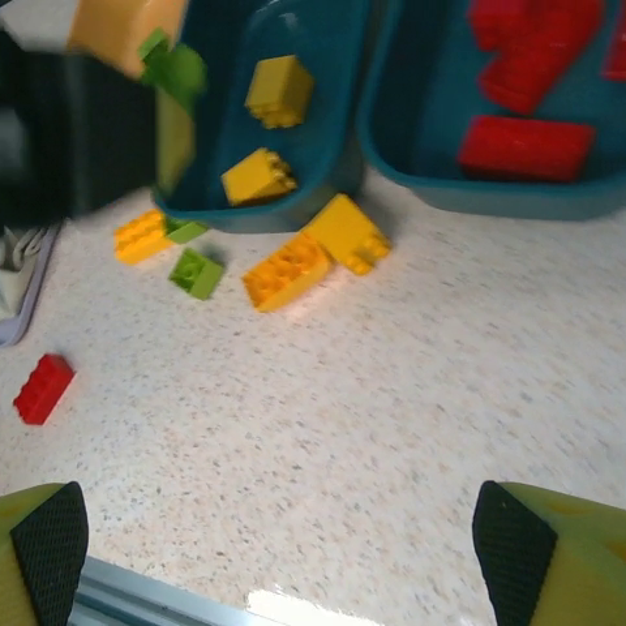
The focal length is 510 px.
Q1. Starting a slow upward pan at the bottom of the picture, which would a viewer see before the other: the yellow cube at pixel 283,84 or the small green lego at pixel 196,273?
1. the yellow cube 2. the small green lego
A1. 2.

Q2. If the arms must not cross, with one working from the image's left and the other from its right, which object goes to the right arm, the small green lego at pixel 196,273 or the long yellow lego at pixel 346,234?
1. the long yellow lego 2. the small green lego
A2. 1.

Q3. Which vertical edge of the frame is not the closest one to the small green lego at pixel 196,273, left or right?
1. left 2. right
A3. 2.

